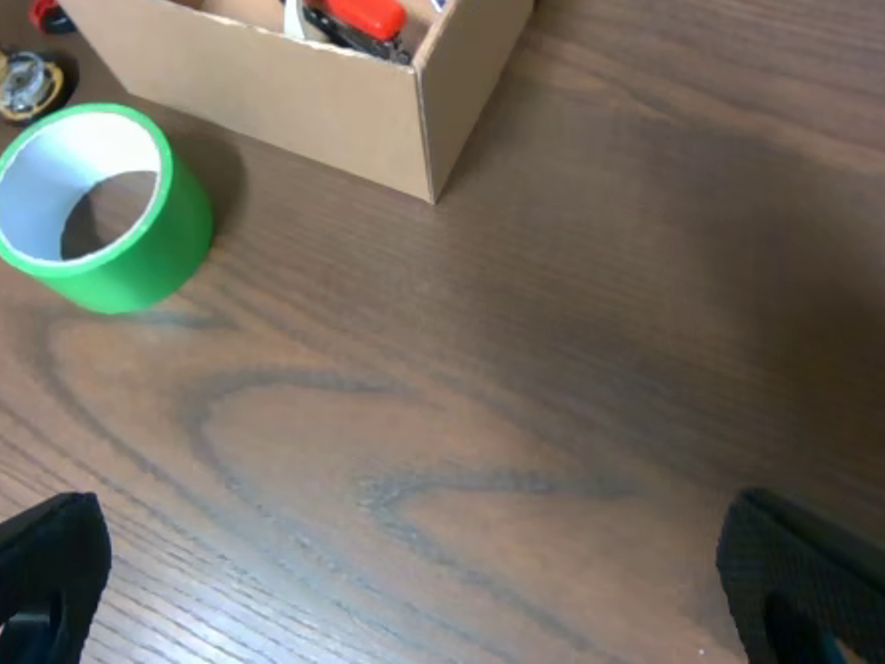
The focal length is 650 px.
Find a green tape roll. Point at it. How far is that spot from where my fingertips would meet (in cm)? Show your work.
Where the fingertips would meet: pixel (408, 540), depth ≈ 9.5 cm
Green tape roll: pixel (90, 144), depth ≈ 31.8 cm
Ahead = object depth - fingertip depth = 31.8 - 9.5 = 22.3 cm
Right of the fingertips ≈ -15.8 cm
Down from the fingertips ≈ -11.4 cm
Distance = √(ahead² + right² + down²) = √(22.3² + (-15.8)² + (-11.4)²) = 29.6 cm
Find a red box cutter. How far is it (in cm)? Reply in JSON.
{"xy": [360, 4], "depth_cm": 31.7}
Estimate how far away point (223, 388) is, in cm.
29.9
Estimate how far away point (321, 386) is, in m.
0.295
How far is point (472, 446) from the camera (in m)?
0.280
